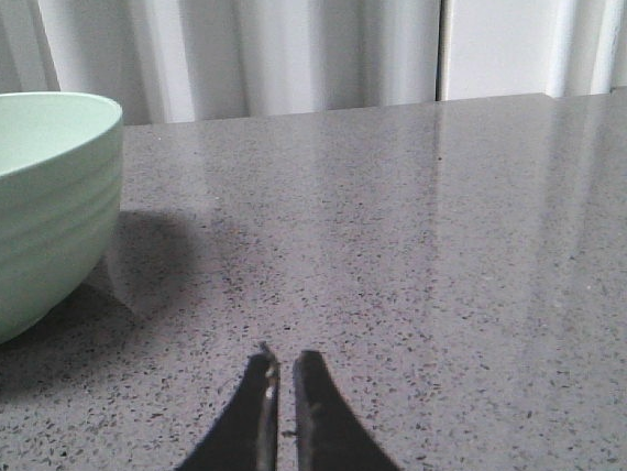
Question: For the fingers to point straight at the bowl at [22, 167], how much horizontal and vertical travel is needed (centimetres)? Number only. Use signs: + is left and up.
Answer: (9.5, 2.7)

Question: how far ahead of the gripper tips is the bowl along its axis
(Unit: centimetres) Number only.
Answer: 10.1

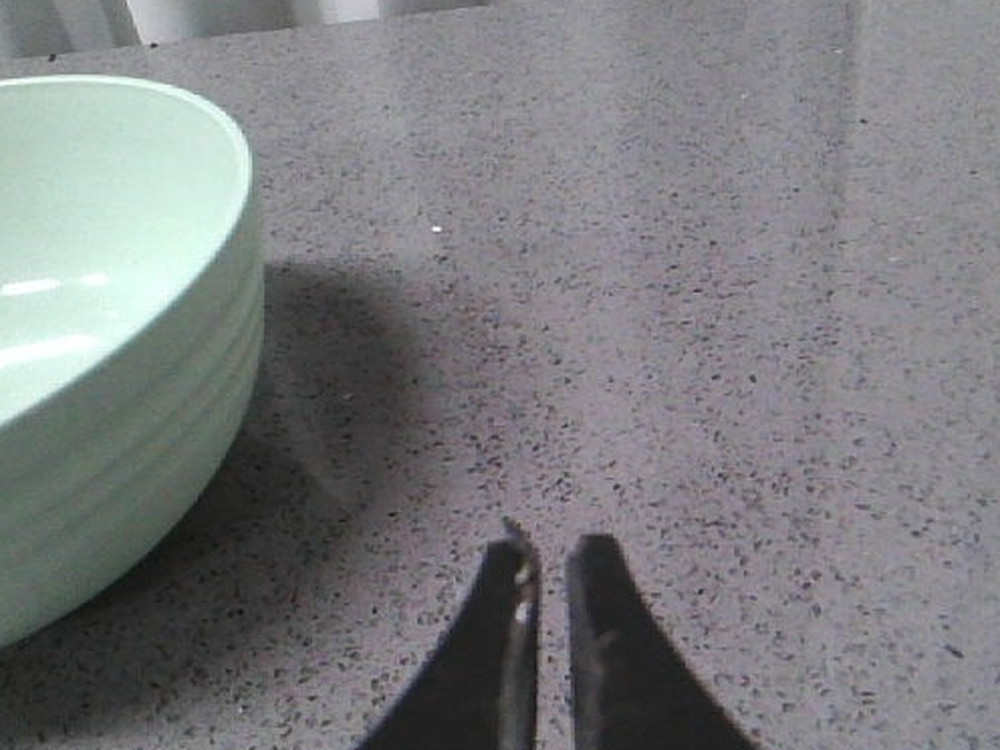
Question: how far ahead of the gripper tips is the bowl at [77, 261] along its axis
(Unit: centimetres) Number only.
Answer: 22.8

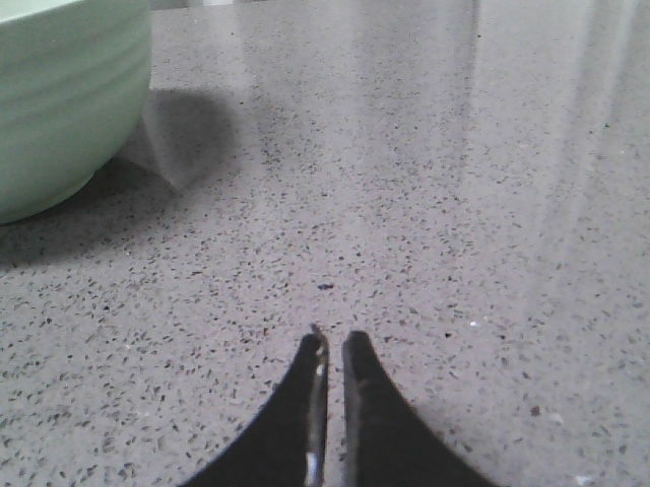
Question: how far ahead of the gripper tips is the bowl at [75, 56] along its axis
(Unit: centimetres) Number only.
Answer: 10.7

